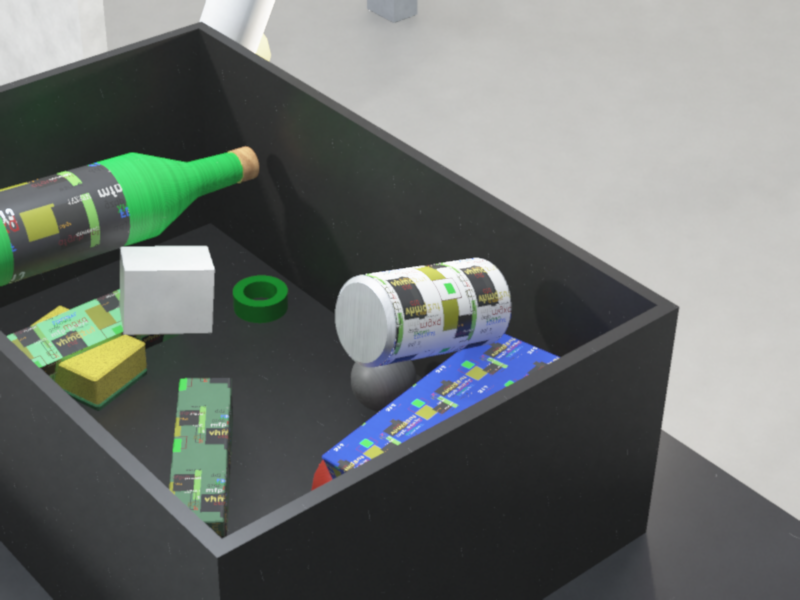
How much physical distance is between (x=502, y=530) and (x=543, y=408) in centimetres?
9.9

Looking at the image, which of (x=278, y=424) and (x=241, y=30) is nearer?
(x=278, y=424)

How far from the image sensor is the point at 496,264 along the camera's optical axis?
1257 millimetres

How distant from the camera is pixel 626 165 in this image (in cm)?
304.8

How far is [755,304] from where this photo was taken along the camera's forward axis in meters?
2.672

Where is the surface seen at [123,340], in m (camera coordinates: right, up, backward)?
(-0.243, -0.036, -1.383)

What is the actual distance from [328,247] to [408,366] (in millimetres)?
165

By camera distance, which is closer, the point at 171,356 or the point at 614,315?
the point at 614,315

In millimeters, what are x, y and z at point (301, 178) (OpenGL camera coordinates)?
(-90, 111, -1439)

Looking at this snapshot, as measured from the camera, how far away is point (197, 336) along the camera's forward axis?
57.06 inches

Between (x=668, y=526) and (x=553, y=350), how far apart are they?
17.0 cm

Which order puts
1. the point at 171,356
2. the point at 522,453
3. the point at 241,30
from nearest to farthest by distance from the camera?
the point at 522,453, the point at 171,356, the point at 241,30

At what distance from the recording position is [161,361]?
4.650 feet

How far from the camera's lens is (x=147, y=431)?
1.337 m

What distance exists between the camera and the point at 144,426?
1343mm

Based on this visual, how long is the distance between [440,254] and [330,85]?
2.035m

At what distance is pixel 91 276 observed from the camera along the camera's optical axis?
1526 millimetres
